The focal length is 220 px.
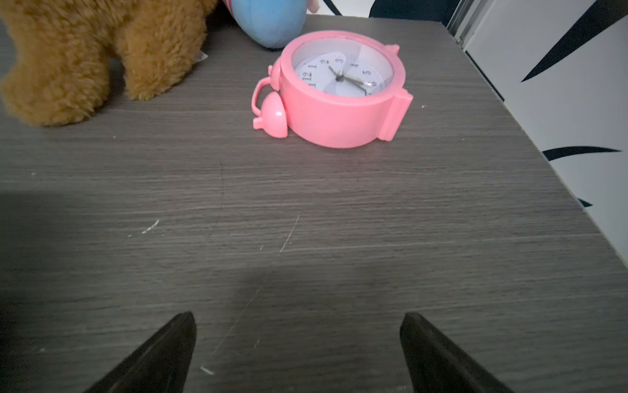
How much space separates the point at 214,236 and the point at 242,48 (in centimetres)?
22.2

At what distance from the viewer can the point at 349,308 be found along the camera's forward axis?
13.0cm

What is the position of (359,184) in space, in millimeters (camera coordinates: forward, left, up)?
(175, -45, 10)

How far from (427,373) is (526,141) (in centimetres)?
26.2

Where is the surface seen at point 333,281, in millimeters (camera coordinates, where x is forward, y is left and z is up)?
(137, -19, -48)

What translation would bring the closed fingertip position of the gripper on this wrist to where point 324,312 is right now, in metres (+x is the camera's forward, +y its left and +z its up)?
(0.033, -0.013, -0.012)

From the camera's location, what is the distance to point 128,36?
18.2 centimetres

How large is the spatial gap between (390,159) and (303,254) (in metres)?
0.111

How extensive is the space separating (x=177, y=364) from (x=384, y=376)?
0.099 metres

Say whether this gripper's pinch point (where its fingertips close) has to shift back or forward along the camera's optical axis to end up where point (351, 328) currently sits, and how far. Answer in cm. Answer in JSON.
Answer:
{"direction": "forward", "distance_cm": 3.0}

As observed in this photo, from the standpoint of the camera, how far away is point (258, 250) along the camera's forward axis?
0.472 feet

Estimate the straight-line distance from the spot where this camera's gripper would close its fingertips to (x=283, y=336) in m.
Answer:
0.034

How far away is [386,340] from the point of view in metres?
0.123

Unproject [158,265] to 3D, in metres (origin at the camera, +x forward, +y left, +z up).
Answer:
(0.135, 0.088, -0.039)

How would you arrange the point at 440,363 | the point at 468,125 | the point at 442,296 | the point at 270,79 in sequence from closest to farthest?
the point at 440,363 → the point at 442,296 → the point at 270,79 → the point at 468,125

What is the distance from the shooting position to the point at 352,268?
0.467 feet

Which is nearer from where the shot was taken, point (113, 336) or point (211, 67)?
point (113, 336)

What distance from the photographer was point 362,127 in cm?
17.4

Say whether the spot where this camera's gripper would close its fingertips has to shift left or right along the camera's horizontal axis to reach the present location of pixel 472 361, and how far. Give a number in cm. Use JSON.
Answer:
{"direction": "right", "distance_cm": 5.3}

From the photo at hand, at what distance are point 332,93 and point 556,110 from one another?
0.282 m

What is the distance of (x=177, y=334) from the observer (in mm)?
80

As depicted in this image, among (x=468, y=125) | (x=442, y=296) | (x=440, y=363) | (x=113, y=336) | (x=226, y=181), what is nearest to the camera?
(x=440, y=363)

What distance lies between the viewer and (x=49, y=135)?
17.8 cm

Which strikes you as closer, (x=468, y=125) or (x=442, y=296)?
(x=442, y=296)

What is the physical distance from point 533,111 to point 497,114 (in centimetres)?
7.2

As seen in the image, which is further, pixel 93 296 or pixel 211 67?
pixel 211 67

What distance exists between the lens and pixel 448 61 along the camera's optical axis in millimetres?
306
